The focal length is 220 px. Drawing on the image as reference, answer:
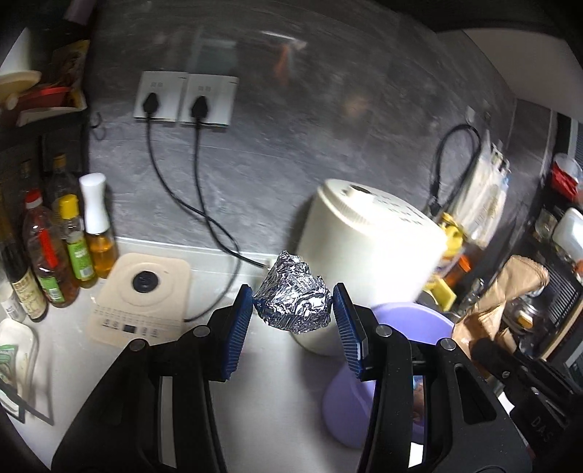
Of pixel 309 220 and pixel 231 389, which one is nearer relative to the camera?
pixel 231 389

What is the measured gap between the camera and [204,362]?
6.3cm

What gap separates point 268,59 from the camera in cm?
28.8

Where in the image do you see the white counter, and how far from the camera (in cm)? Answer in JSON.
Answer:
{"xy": [269, 381], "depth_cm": 28.6}

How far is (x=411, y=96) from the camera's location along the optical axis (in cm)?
35.7

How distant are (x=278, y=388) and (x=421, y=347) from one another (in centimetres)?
29.5

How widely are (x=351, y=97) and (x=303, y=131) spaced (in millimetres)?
115

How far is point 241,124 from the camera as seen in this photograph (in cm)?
34.1

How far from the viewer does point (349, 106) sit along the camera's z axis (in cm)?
35.7

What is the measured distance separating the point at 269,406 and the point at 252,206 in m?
0.350

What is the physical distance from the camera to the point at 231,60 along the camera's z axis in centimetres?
27.6

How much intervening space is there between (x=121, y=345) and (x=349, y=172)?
0.507 metres

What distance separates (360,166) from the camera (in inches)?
16.78

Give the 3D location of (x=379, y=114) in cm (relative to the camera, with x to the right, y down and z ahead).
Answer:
(17.7, -23.6, 37.3)

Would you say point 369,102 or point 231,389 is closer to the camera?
point 231,389

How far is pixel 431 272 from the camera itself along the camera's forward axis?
29.6 centimetres

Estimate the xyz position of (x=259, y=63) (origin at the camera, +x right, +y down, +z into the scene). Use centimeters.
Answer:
(-5.0, -28.2, 28.9)

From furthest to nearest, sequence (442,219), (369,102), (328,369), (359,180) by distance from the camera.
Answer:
(442,219) > (359,180) > (369,102) > (328,369)
